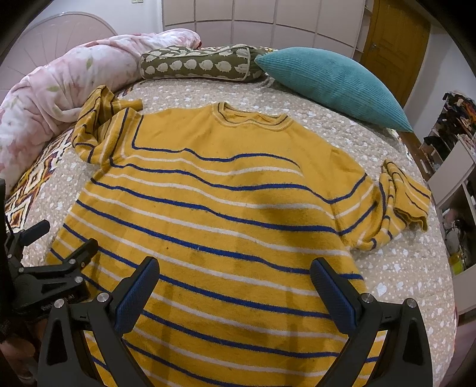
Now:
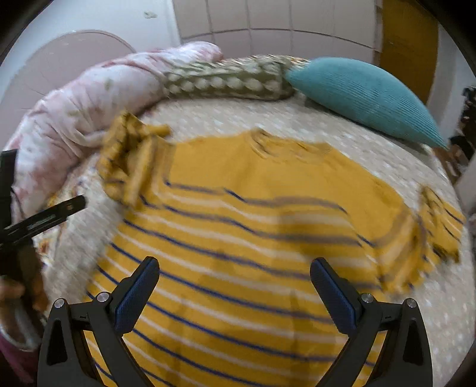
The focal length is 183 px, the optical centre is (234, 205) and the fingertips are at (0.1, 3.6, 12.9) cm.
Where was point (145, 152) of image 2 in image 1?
[116, 121]
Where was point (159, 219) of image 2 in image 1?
[123, 176]
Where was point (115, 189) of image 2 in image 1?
[85, 151]
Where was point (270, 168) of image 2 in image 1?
[231, 134]
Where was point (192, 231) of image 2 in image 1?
[152, 184]
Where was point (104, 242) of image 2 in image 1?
[71, 201]
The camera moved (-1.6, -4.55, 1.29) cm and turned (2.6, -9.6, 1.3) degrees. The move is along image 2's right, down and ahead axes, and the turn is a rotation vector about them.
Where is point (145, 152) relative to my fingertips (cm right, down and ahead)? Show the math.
Same point in image 1: (116, 121)
Lens distortion: too large to triangulate
Depth by eye ≈ 28.1 cm
Right of the camera ≈ -15.6 cm
Down from the camera ≈ -9.1 cm
From the fingertips = (right, down, depth) - fingertips = (-15.6, -9.1, 28.1) - (0.1, 3.6, 12.9) = (-15.7, -12.7, 15.2) cm
Between the fingers? no
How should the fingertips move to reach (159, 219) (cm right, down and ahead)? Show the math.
Same point in image 1: (123, 176)
Lens distortion: too large to triangulate
Depth by eye ≈ 22.9 cm
Right of the camera ≈ -10.1 cm
Down from the camera ≈ 1.9 cm
From the fingertips = (right, down, depth) - fingertips = (-10.1, 1.9, 22.9) - (0.1, 3.6, 12.9) = (-10.2, -1.7, 10.0) cm
Between the fingers? no
